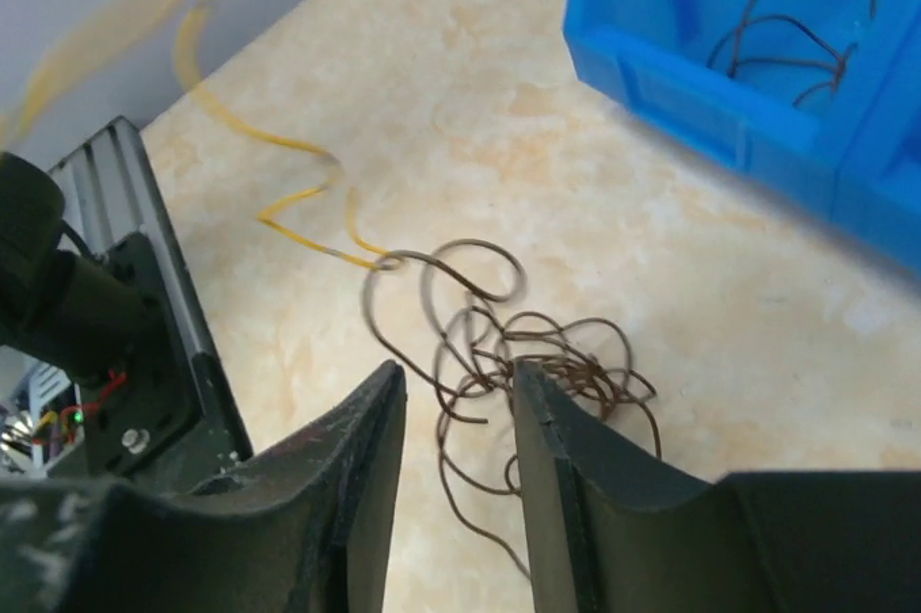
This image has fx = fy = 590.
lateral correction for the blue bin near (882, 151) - right
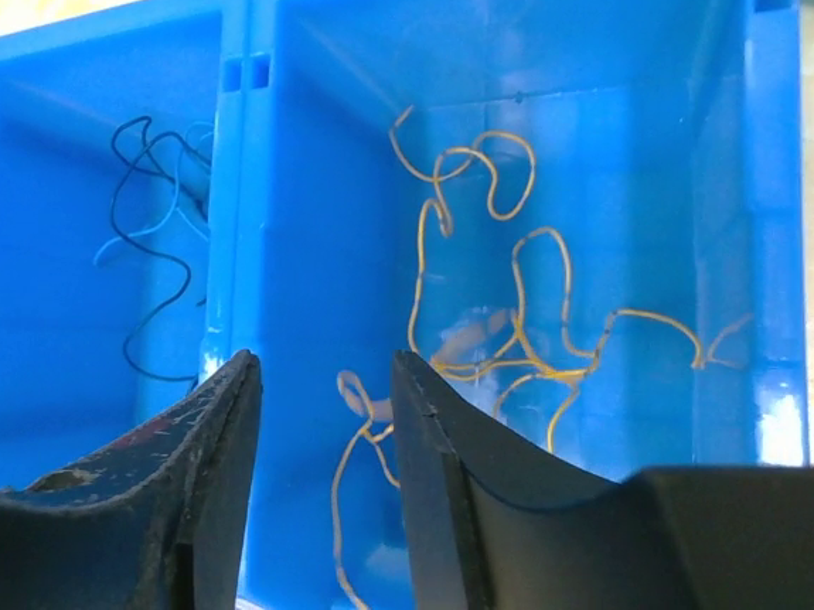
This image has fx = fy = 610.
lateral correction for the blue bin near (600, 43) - right
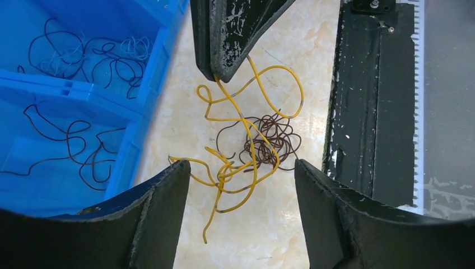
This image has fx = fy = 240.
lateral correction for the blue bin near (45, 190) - left
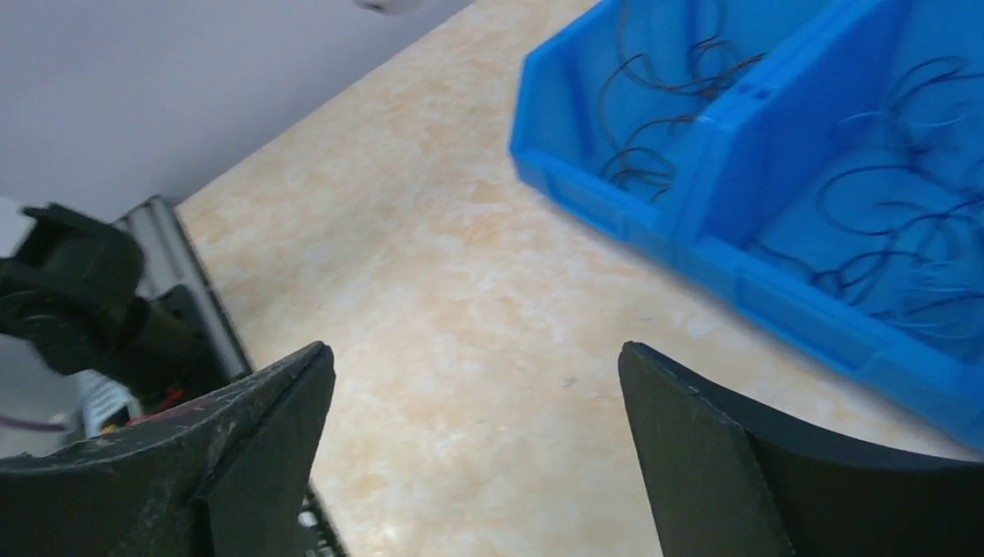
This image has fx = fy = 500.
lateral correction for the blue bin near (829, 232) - right
